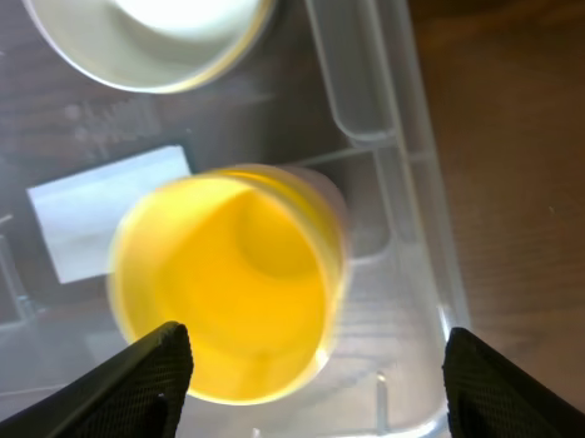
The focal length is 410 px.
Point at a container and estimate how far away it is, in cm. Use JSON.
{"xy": [21, 124], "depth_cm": 26.8}
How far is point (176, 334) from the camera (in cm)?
9.0
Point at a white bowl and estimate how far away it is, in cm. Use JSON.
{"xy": [142, 49], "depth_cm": 21.3}
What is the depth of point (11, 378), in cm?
32.0
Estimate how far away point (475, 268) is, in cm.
24.4
